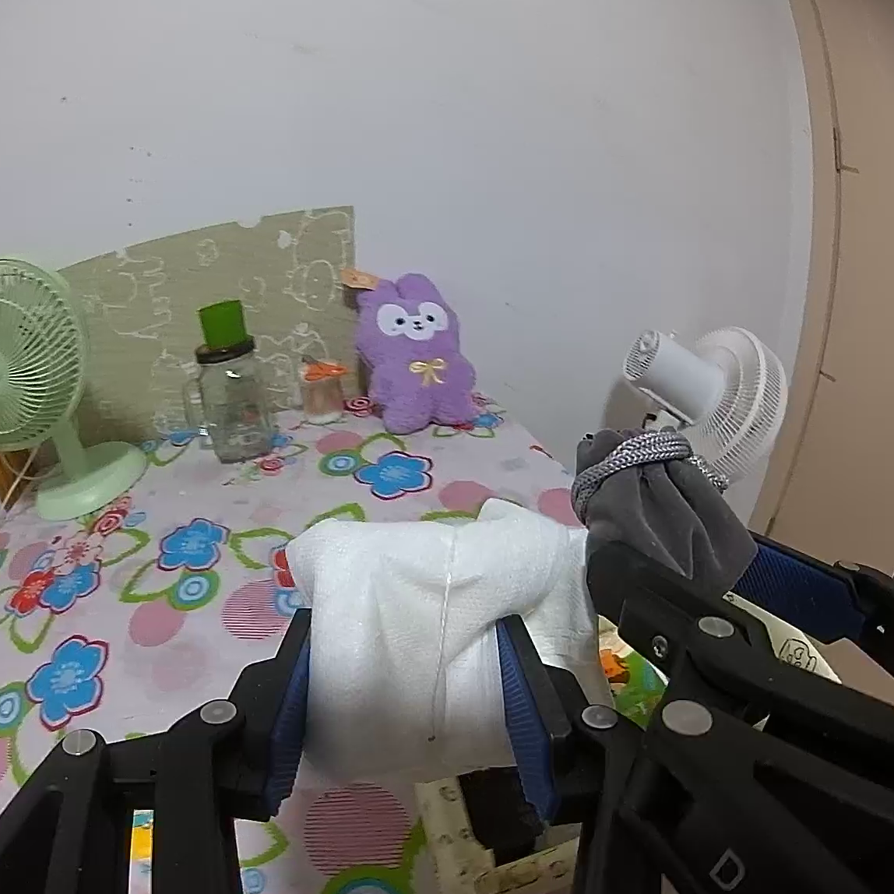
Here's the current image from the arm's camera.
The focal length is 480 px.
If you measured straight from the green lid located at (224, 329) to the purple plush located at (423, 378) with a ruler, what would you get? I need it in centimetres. 24.1 centimeters
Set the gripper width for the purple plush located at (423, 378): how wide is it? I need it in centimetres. 11.6 centimeters
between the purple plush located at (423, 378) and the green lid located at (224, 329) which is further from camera The purple plush
